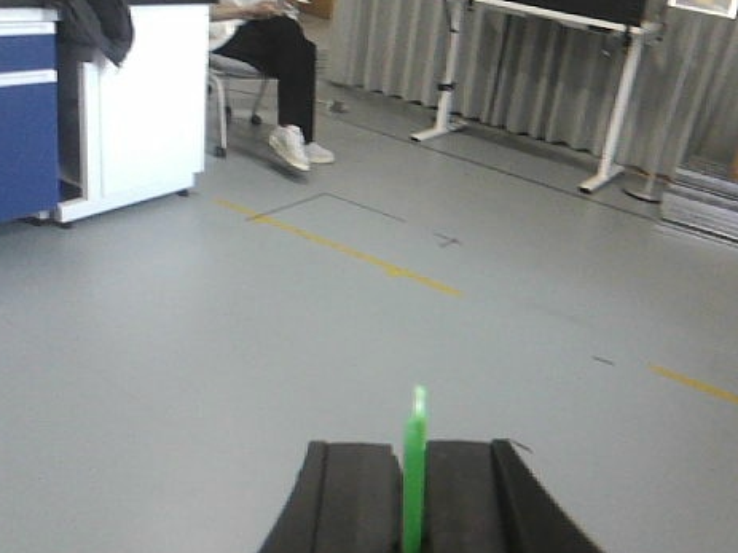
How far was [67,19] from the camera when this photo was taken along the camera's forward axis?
2.436 m

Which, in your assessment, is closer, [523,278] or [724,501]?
[724,501]

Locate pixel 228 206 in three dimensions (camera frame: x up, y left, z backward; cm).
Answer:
(27.8, 55.5, -315.6)

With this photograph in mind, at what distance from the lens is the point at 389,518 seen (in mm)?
100

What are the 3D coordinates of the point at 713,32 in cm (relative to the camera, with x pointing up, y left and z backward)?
(130.2, -183.4, -416.9)

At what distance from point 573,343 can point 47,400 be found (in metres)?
1.524

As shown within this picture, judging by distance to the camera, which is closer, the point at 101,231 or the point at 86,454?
the point at 86,454

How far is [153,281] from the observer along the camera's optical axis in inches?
97.54

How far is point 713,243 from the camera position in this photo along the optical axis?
361.5cm

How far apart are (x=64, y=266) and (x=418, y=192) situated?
1.699 meters

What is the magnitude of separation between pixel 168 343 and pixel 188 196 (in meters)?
1.168

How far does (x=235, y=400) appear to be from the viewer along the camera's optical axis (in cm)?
194.0

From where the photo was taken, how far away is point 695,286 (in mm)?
3087

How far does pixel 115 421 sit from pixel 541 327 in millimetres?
1367

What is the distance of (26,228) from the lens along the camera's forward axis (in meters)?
2.709

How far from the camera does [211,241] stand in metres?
2.821

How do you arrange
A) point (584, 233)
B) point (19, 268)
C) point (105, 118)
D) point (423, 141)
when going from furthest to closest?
point (423, 141) → point (584, 233) → point (105, 118) → point (19, 268)

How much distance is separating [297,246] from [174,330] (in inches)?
30.49

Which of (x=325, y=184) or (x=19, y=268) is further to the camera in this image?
(x=325, y=184)

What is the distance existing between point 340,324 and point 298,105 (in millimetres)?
1563

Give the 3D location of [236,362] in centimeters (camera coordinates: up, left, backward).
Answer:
(-22.9, 35.1, -210.7)

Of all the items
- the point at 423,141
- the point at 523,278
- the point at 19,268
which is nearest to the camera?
the point at 19,268

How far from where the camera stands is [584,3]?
3860 millimetres
